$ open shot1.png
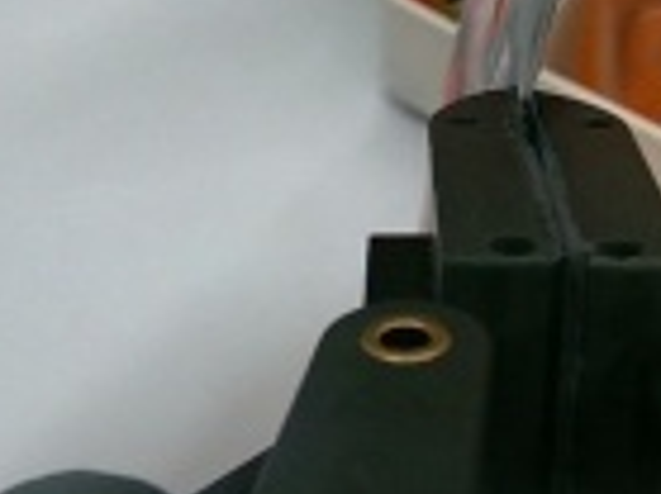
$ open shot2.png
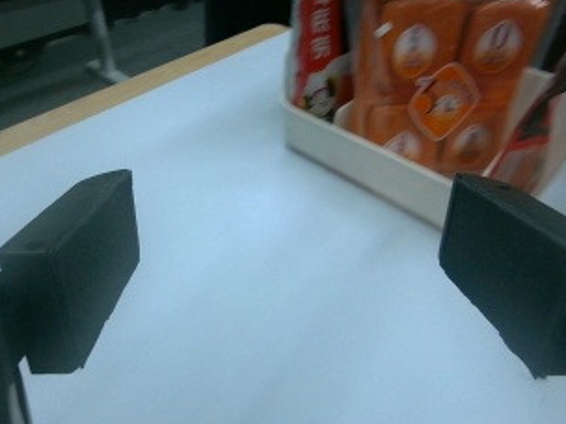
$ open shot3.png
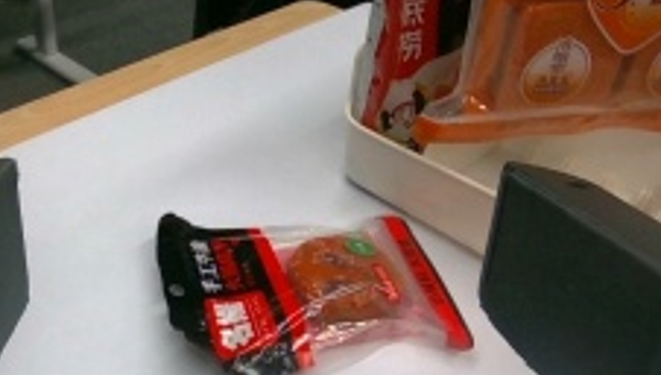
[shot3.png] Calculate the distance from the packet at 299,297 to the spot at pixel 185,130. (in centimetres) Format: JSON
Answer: {"answer_cm": 20}
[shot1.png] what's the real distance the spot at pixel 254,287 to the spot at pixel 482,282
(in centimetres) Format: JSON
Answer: {"answer_cm": 22}
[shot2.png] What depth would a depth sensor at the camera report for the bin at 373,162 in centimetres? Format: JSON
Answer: {"answer_cm": 33}
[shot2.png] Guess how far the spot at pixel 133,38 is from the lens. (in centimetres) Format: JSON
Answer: {"answer_cm": 212}
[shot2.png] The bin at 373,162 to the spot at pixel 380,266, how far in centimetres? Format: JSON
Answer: {"answer_cm": 9}
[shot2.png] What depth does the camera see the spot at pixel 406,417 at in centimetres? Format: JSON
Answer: {"answer_cm": 23}
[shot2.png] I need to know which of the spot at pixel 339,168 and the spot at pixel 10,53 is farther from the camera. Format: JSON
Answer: {"answer": "spot at pixel 10,53"}
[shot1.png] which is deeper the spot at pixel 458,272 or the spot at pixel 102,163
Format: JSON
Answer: {"answer": "spot at pixel 102,163"}
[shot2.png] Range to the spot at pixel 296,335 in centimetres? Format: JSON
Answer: {"answer_cm": 26}
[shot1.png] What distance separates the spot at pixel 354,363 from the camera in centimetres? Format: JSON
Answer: {"answer_cm": 8}
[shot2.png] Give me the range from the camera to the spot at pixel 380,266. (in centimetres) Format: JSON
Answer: {"answer_cm": 30}
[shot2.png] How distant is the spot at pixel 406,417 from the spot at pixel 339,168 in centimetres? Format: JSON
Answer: {"answer_cm": 21}
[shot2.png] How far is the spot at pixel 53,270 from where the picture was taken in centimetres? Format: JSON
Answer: {"answer_cm": 7}
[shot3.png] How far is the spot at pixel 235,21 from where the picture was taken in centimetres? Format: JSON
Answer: {"answer_cm": 164}
